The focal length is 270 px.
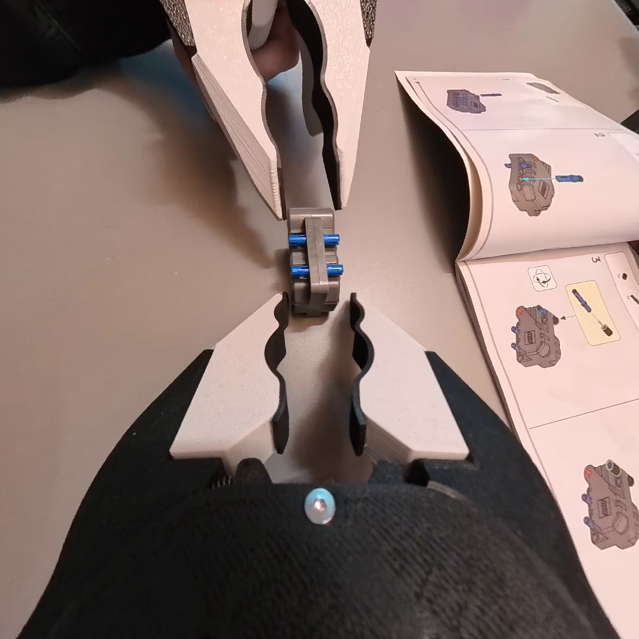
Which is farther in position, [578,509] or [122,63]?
[122,63]

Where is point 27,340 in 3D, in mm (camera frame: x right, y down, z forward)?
(-149, 11, 137)

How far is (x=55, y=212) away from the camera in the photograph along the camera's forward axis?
158 mm

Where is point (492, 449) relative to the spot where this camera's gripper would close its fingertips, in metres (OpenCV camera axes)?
(0.041, 0.045, -0.089)

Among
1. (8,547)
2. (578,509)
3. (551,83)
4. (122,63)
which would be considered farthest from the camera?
(551,83)

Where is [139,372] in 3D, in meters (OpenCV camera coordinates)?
(-0.092, 0.027, 0.137)

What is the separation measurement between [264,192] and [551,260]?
0.613ft

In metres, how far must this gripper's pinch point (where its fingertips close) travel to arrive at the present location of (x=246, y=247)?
0.054

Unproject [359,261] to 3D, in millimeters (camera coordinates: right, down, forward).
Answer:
(25, -36, 167)

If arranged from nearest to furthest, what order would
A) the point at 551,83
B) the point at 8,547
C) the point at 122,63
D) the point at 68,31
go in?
1. the point at 8,547
2. the point at 68,31
3. the point at 122,63
4. the point at 551,83

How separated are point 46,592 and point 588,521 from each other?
0.688ft

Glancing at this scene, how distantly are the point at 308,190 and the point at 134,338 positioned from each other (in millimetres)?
137

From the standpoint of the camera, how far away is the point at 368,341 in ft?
0.318

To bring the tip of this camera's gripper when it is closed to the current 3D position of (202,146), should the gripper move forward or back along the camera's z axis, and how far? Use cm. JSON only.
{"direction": "forward", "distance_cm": 2.8}

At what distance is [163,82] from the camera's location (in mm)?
193

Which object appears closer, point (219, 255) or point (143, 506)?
point (143, 506)

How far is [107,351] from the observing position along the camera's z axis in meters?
0.139

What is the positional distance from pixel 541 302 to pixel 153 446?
21.1 centimetres

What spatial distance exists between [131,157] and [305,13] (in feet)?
0.437

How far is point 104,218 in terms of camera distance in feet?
0.523

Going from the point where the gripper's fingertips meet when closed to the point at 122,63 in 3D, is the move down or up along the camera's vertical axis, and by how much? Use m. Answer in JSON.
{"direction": "up", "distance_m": 0.172}

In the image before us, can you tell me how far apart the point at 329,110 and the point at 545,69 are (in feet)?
0.865

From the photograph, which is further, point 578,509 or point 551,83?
point 551,83

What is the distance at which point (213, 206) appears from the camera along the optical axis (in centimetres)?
16.9

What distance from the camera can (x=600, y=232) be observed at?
16.0 cm

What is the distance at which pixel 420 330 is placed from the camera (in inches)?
6.22

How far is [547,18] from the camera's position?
0.261m
